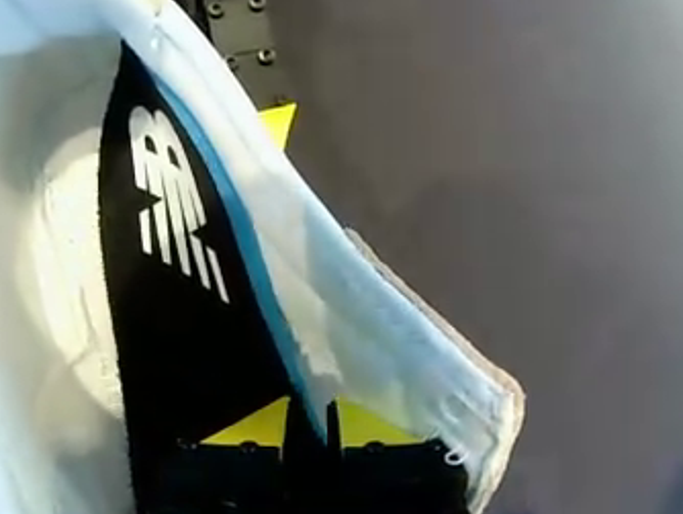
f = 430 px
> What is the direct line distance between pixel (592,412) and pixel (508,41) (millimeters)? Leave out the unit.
213
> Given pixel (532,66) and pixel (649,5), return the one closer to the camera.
pixel (532,66)
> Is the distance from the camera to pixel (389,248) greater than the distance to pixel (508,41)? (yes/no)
No.
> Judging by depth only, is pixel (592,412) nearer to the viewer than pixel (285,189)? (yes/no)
No.
